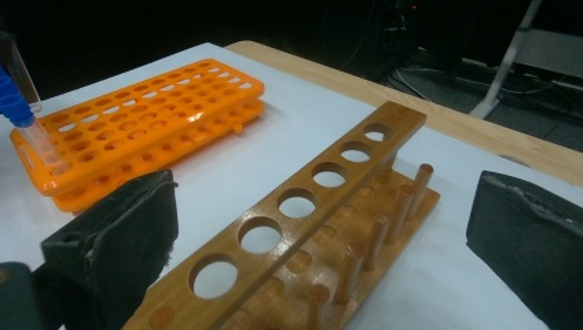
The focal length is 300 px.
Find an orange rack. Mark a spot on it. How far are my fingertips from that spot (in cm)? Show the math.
Where the fingertips would meet: pixel (314, 182), depth ≈ 11.2 cm
Orange rack: pixel (124, 134), depth ≈ 29.0 cm
Forward = object depth − fingertip depth = 29.0 − 11.2 = 17.8 cm
Right of the fingertips ≈ -17.1 cm
Down from the fingertips ≈ -3.6 cm
Total distance = √(forward² + right² + down²) = √(17.8² + (-17.1)² + (-3.6)²) = 24.9 cm
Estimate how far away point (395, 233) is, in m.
0.219
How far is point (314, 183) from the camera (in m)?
0.182
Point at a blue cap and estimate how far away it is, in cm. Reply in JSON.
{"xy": [15, 109], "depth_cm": 20.5}
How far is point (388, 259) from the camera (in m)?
0.221
